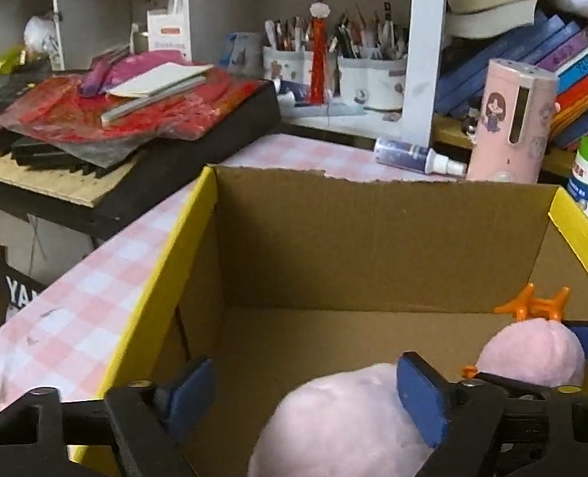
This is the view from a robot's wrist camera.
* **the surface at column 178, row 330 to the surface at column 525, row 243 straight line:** 239 mm
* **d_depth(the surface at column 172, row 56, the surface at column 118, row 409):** 646 mm
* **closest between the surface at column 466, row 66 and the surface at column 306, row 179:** The surface at column 306, row 179
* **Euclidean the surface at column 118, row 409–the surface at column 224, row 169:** 206 mm
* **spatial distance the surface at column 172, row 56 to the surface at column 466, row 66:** 502 mm
